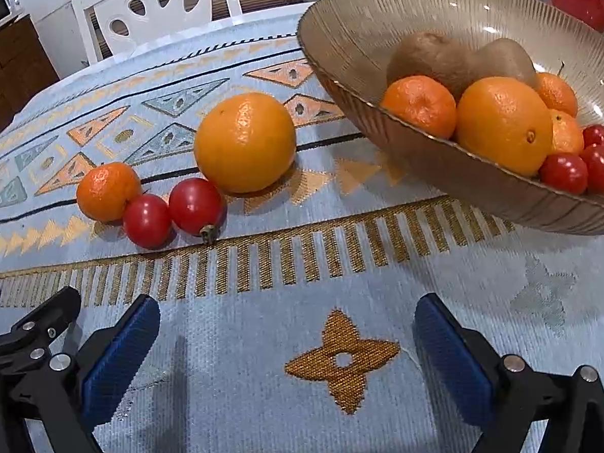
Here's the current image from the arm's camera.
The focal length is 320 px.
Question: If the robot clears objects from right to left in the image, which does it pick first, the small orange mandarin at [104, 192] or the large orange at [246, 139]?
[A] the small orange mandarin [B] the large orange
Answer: B

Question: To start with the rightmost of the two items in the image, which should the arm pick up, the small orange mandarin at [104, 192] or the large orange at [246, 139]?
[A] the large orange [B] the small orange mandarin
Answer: A

